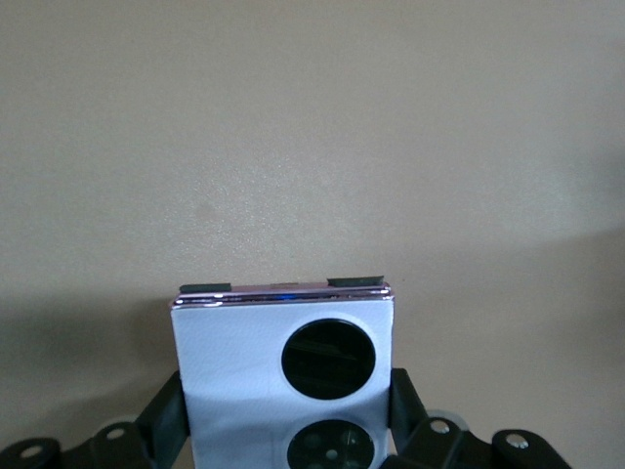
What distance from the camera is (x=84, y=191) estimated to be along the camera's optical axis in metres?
0.167

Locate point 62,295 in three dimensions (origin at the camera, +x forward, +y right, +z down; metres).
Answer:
(0.161, -0.109, 0.024)

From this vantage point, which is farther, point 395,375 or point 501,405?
point 501,405

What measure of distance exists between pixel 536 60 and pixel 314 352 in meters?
0.258

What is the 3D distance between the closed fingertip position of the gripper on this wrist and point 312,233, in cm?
7.4

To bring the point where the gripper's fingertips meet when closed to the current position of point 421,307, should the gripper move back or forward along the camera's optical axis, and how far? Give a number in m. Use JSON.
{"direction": "forward", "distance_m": 0.052}

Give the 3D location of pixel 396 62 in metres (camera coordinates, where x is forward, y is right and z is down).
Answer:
(0.223, 0.048, -0.105)

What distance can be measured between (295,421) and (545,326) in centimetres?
19.1

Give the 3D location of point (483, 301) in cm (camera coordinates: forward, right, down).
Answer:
(23.0, 10.3, 3.8)

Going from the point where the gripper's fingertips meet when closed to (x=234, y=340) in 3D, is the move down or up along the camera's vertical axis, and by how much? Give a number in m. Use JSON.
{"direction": "up", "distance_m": 0.029}

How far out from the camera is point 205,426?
0.133 meters

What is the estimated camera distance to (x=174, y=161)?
0.180 metres

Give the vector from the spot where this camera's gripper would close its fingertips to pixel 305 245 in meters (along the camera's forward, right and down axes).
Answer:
(0.033, 0.005, -0.059)

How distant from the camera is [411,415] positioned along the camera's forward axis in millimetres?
117

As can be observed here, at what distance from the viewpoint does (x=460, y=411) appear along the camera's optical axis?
0.219m

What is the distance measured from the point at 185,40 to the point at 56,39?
5.5 centimetres

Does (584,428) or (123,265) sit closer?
(123,265)

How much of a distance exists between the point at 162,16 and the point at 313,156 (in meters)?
0.100

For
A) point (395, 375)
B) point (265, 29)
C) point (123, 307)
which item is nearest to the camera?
point (395, 375)

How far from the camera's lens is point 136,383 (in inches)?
6.61

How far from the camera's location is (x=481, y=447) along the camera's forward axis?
0.106 meters

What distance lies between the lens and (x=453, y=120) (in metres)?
0.233

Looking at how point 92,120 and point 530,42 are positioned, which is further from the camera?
point 530,42

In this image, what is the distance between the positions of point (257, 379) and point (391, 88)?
0.577 feet

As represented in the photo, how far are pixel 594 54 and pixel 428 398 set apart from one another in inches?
10.78

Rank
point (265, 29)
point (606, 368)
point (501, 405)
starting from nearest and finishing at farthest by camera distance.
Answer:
point (265, 29)
point (501, 405)
point (606, 368)

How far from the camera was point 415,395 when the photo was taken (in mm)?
129
